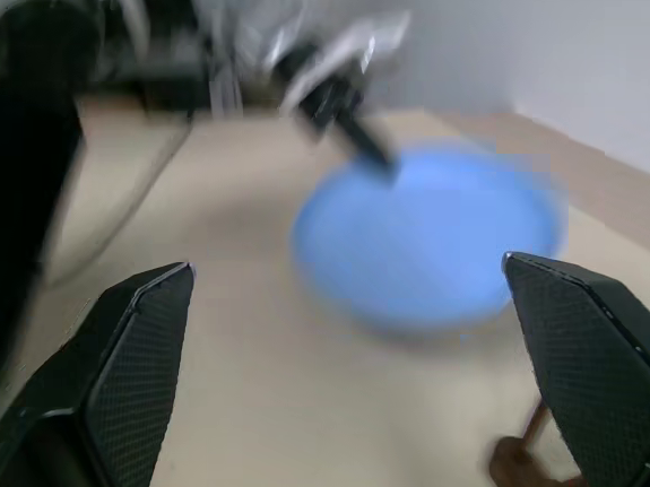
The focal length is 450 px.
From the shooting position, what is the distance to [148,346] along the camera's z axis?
0.073 m

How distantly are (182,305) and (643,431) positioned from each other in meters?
0.079

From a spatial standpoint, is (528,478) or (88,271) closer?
(528,478)

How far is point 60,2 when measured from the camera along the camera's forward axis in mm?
236

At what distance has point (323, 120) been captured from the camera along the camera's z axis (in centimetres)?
33.4

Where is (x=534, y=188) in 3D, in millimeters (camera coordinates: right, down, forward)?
(156, -41, 338)

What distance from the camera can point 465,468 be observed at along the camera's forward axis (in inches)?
9.84

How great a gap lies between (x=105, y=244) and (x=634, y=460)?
0.433 meters

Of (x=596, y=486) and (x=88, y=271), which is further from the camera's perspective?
(x=88, y=271)

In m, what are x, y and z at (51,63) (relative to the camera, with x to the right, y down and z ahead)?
(-0.154, -0.101, 0.243)

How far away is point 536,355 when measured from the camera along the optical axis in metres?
0.091

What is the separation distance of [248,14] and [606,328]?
32.6 cm

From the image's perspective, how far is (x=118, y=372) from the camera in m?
0.063

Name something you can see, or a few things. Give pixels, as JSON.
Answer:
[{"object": "blue plate", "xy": [430, 234]}]

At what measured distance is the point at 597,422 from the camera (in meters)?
0.071

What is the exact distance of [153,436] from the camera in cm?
7.3

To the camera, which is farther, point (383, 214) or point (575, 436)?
point (383, 214)
